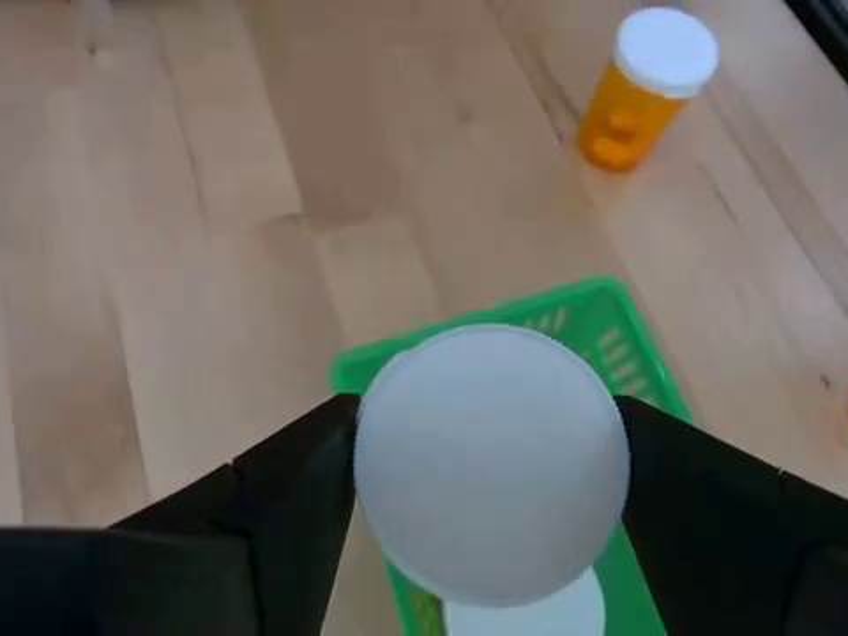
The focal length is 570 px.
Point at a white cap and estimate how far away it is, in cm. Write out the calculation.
Position in the image: (666, 52)
Endpoints: (621, 28), (711, 73)
Size in pixels = sqrt((711 - 621)**2 + (73 - 28)**2) = 101 px
Real size ~ 4.4 cm
Depth = focal length * real size / size in pixels = 570 * 4.4 / 101 = 24.8 cm
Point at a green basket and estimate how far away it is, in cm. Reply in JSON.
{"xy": [583, 311], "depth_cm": 22.3}
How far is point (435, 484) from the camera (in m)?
0.09
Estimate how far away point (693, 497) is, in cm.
7.2
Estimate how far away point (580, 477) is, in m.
0.09
